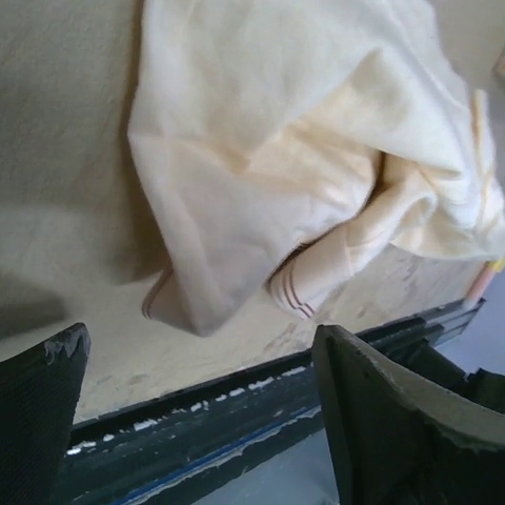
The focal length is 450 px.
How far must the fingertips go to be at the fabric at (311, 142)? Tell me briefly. From the fingertips, the distance to the fabric at (311, 142) comes to 7.5 centimetres.
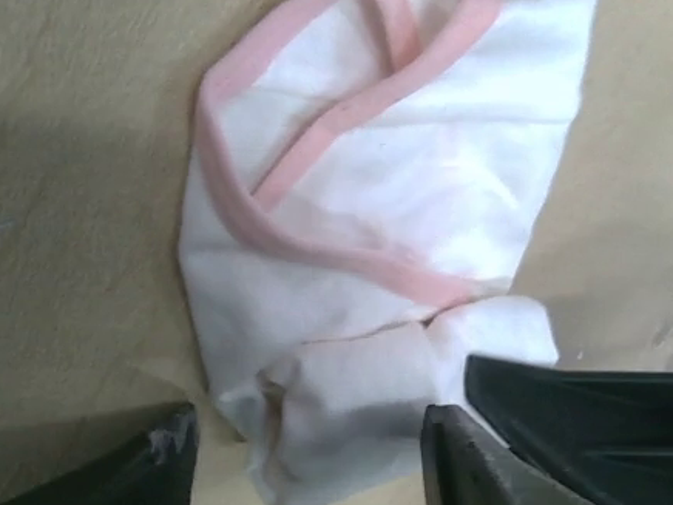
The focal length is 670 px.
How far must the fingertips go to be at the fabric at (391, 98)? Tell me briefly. From the fingertips, the distance to the fabric at (391, 98) comes to 7.0 centimetres.
